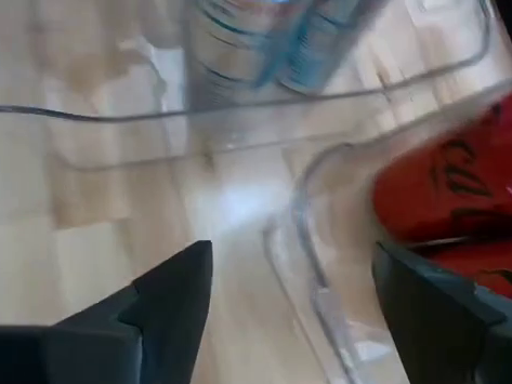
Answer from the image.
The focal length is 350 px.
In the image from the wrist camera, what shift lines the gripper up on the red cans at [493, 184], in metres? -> 0.100 right, then 0.003 up
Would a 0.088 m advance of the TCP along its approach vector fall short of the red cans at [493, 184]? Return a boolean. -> False
